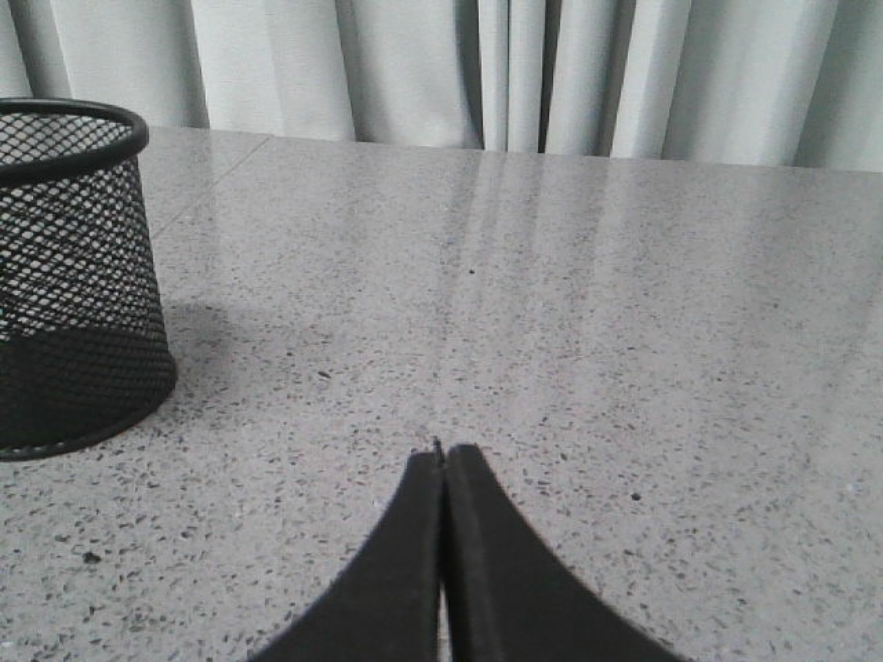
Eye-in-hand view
Check the distance from my fingertips to the bucket @ x=69, y=275.
Approx. 0.148 m.

